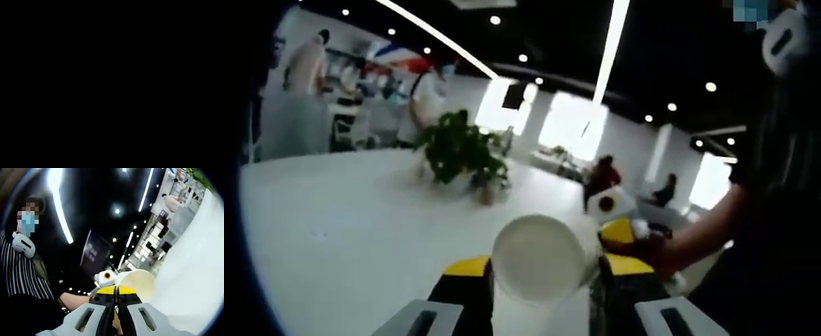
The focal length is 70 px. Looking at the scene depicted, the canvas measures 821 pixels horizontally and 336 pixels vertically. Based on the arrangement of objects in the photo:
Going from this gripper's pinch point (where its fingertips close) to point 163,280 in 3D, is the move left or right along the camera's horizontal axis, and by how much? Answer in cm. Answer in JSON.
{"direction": "right", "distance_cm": 38.5}

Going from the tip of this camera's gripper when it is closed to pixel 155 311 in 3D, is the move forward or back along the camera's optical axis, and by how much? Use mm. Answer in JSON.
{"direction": "back", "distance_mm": 82}

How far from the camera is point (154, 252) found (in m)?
5.130

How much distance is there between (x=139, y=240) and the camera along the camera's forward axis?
6050 millimetres

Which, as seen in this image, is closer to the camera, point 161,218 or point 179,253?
point 179,253

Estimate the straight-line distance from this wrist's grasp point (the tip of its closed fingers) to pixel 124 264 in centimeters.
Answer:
651.7

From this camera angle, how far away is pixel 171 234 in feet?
4.896

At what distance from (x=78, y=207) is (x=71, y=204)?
0.262m

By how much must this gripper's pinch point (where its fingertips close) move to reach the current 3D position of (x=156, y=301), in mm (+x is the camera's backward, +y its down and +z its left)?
(-221, 253, -249)

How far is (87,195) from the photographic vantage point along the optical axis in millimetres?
1496

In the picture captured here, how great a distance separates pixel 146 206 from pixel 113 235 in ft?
9.553

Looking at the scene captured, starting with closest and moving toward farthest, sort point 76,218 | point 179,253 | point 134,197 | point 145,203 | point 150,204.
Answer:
point 179,253 → point 76,218 → point 134,197 → point 145,203 → point 150,204

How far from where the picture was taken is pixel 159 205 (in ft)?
11.294

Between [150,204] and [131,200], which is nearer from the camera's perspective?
[131,200]

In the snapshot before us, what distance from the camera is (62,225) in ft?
4.100

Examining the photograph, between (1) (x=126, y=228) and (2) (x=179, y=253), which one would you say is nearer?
(2) (x=179, y=253)

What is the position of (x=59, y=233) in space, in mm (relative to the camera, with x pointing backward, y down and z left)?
(-1671, -605, 1688)

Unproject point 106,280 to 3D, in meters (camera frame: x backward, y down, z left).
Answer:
(-0.264, 0.103, 0.033)

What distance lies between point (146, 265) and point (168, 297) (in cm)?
538.3

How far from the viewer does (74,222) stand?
186.2 cm

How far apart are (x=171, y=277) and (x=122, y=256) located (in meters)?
5.531

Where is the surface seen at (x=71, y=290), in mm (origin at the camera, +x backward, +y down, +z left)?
(-3834, 2484, 2965)

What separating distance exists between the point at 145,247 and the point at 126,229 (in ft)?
9.057

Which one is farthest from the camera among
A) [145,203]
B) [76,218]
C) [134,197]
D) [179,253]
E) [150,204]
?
[150,204]

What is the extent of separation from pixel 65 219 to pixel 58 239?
955 mm

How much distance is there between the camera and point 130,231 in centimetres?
428.5

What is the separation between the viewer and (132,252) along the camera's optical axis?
6261mm
